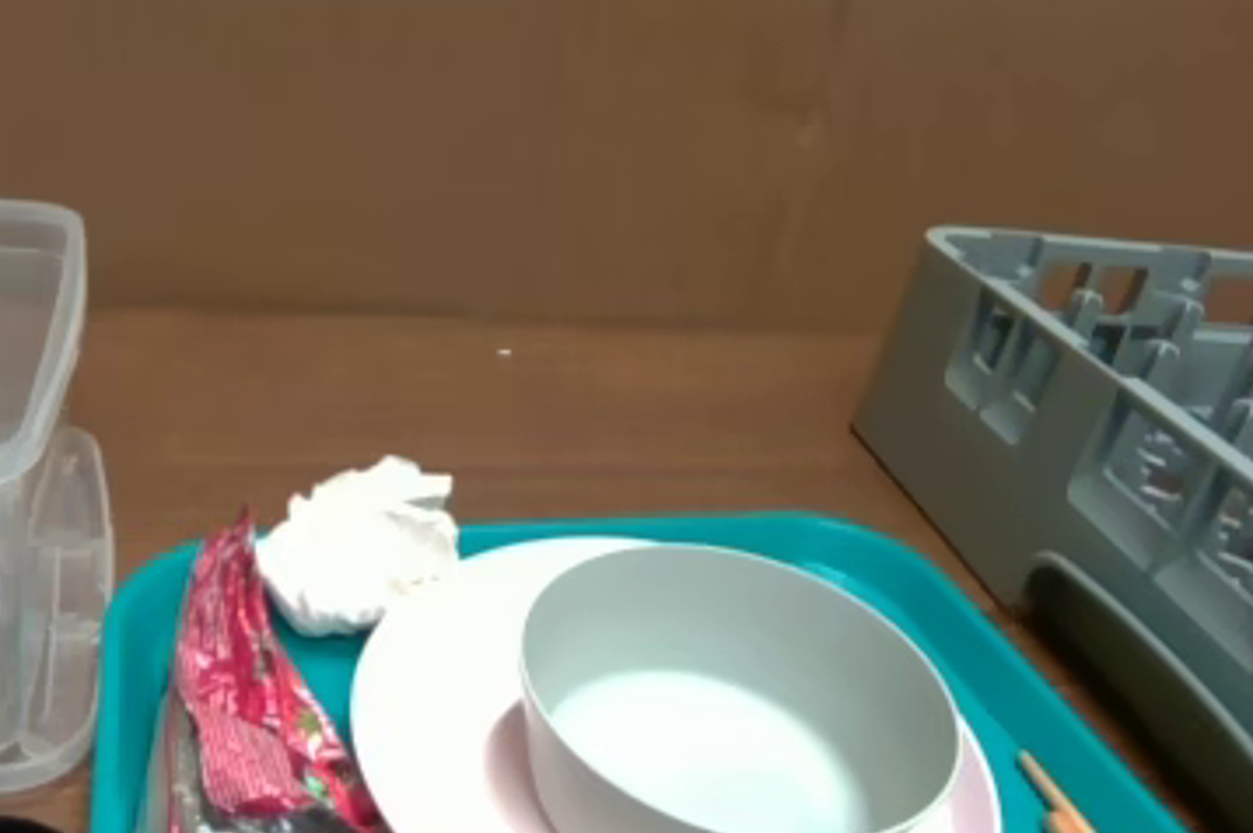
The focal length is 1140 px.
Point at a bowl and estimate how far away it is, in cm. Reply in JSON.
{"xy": [740, 708], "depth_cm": 36.1}
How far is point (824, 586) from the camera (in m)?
0.347
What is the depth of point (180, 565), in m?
0.373
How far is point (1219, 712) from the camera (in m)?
0.351
